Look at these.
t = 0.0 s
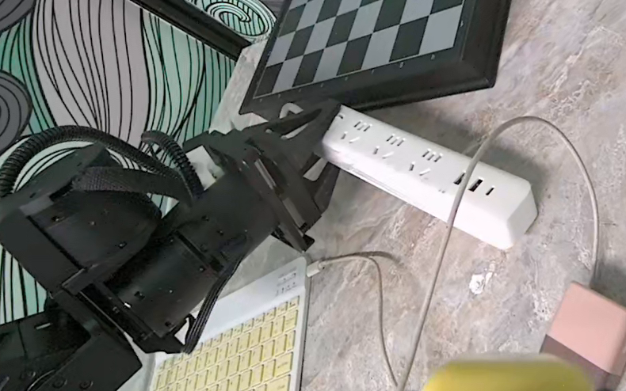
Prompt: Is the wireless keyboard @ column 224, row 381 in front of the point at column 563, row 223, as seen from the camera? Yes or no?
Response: No

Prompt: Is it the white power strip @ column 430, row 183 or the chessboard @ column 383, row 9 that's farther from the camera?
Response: The chessboard

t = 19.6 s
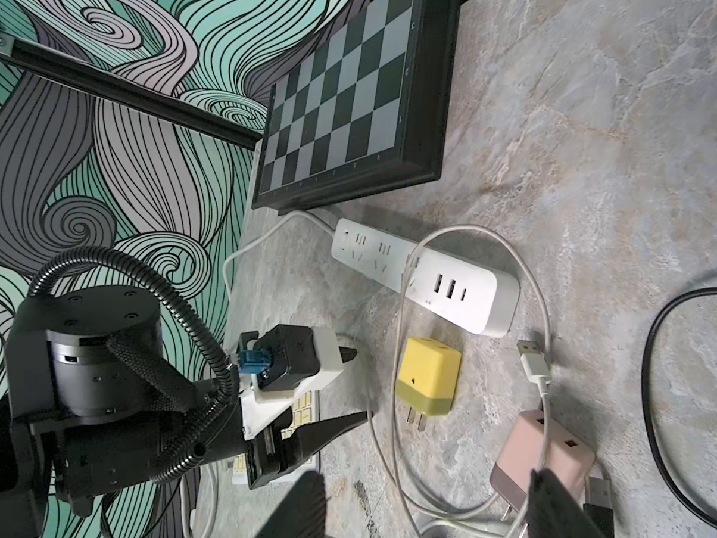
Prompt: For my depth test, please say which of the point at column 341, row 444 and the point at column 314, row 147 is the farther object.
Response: The point at column 314, row 147

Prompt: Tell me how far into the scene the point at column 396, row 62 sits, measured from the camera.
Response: 35.3 cm

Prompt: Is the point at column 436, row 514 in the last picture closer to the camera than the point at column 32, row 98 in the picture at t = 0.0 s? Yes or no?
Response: Yes

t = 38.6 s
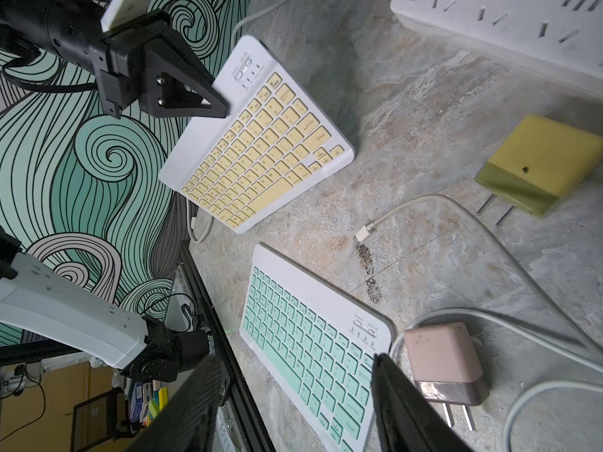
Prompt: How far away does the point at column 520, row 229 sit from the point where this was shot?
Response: 17.3 cm

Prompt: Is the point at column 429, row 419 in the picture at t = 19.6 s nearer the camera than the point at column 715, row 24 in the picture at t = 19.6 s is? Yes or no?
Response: No

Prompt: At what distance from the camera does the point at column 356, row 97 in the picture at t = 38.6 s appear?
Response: 28.1 cm

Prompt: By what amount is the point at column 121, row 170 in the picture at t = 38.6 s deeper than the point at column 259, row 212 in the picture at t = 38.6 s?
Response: 18.9 cm

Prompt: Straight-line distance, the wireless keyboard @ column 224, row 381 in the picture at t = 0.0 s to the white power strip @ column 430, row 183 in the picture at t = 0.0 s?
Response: 29.8 cm

